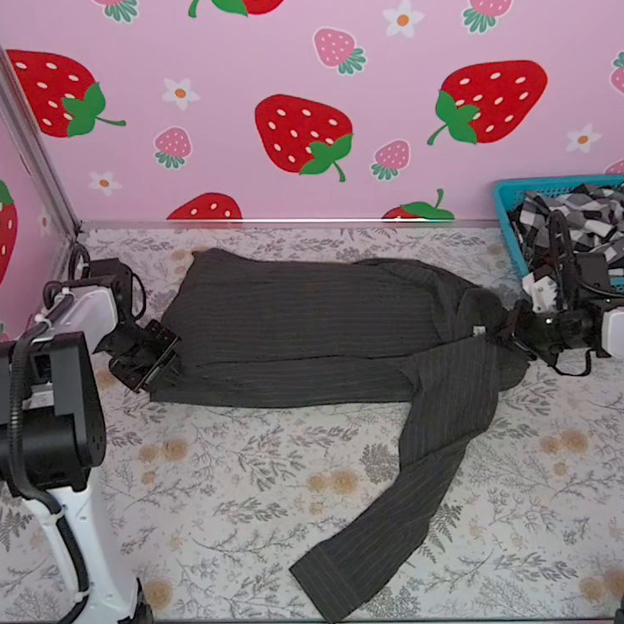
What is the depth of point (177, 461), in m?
0.923
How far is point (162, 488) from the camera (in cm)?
89.9
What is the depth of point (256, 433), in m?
0.955
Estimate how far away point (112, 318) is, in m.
0.741
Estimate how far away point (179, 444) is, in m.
0.942
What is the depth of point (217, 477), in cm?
91.2
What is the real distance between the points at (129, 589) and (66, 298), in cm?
32.3
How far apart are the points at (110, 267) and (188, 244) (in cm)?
35.5
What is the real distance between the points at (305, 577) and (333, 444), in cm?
19.5
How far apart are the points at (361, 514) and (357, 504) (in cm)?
1.6
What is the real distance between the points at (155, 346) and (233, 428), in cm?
18.1
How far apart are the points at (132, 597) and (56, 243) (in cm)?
80.5
